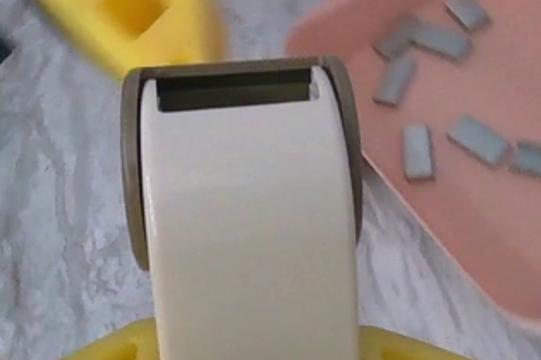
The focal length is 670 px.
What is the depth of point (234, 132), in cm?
7.2
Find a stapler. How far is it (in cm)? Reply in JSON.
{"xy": [249, 211], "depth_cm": 7.0}
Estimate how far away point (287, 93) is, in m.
0.082
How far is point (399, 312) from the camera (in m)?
0.281
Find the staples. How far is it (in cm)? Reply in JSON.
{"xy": [480, 141], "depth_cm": 30.0}
